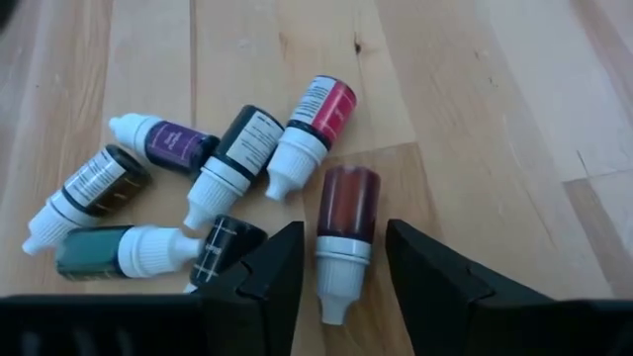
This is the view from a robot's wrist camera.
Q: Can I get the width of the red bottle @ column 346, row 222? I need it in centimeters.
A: 1.7 cm
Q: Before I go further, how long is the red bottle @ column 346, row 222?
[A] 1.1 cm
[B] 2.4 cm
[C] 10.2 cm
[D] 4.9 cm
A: [D]
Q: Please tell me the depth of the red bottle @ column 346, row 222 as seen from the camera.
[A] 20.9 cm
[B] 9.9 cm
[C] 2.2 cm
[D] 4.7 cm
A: [B]
